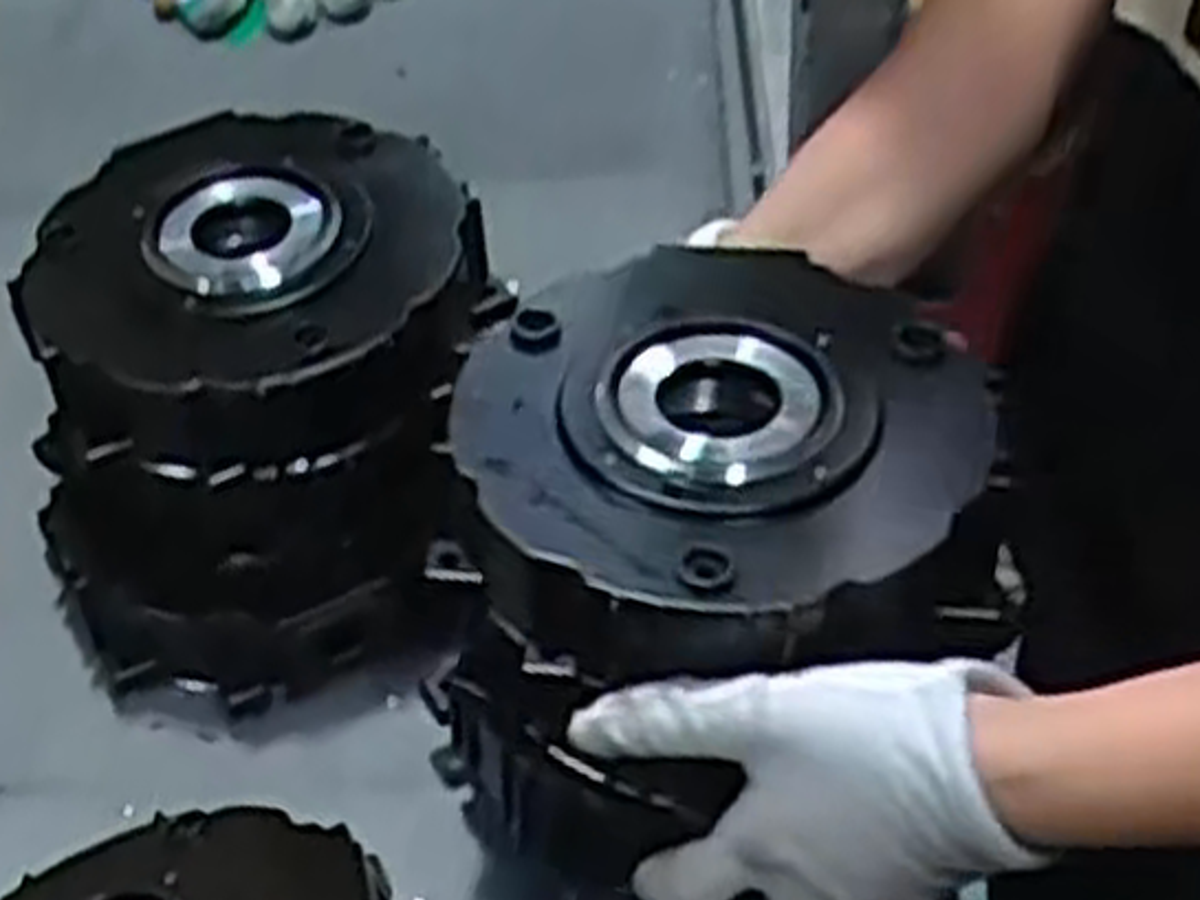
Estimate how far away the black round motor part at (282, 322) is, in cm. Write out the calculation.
Endpoints: (13, 290), (494, 290)
Physical size ~ 18.7 cm
Apparent size = 494 - 13 = 481 px
Focal length ~ 1750 px
Distance from the camera = focal length * physical size / apparent size = 1750 * 18.7 / 481 = 68.0 cm
